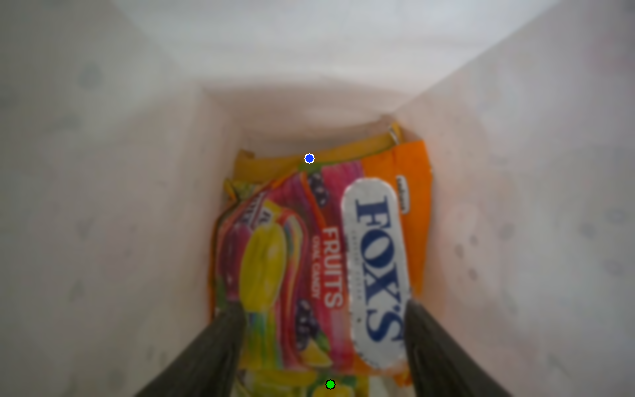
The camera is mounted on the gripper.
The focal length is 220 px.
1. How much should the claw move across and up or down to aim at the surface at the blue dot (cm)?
Left by 1cm, up by 3cm
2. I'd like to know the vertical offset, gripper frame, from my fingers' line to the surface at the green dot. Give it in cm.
Down by 9cm
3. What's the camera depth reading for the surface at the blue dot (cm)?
17cm
